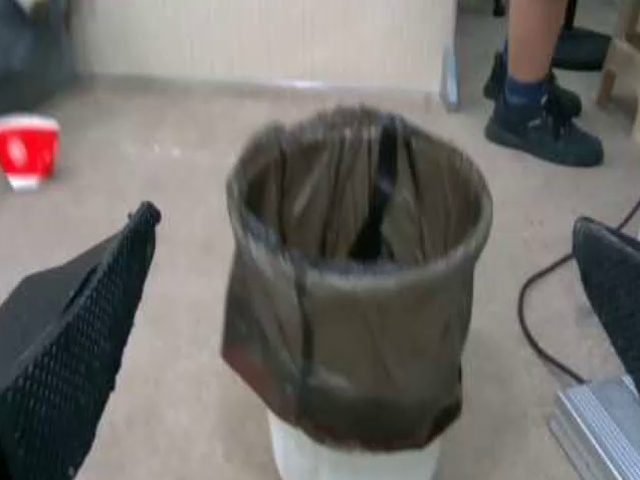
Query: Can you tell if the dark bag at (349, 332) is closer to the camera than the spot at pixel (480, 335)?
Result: Yes.
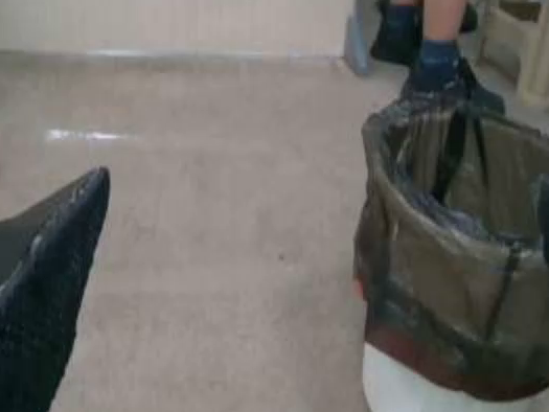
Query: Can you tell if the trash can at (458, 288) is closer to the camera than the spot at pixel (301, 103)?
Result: Yes.
